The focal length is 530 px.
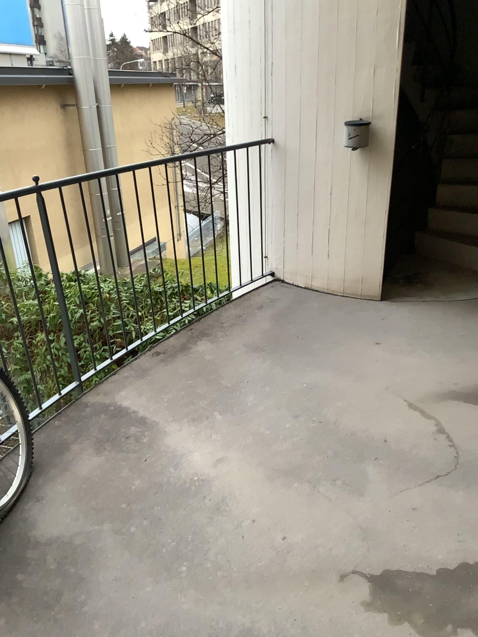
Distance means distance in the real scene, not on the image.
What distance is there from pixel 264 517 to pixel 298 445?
431 mm

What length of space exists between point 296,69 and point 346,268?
1.33 m

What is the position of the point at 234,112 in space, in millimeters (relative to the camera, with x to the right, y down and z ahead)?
(-29, -1488, 3941)

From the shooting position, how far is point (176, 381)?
8.81ft

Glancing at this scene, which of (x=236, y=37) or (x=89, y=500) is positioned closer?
(x=89, y=500)

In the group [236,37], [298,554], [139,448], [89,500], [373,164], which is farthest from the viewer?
[236,37]

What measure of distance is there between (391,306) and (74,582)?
102 inches

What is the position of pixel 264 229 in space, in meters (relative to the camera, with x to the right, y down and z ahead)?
(0.20, -0.64, 4.11)

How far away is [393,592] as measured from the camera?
1.54 meters

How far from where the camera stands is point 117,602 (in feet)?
5.02

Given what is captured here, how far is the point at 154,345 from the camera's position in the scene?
3.03 meters

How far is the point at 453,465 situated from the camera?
2043 mm

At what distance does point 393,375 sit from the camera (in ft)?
8.84

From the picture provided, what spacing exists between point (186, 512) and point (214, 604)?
37 cm

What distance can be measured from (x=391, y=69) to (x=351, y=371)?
181 centimetres

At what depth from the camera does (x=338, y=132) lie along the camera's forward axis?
3.35 metres

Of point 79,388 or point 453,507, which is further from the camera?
point 79,388

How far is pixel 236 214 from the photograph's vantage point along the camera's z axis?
419 centimetres

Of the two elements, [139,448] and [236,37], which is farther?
[236,37]

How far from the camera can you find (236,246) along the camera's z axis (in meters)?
4.24

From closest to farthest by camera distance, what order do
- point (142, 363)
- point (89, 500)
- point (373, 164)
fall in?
point (89, 500)
point (142, 363)
point (373, 164)

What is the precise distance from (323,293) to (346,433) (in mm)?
1641

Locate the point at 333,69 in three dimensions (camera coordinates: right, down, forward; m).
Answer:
(0.58, -1.48, 3.22)
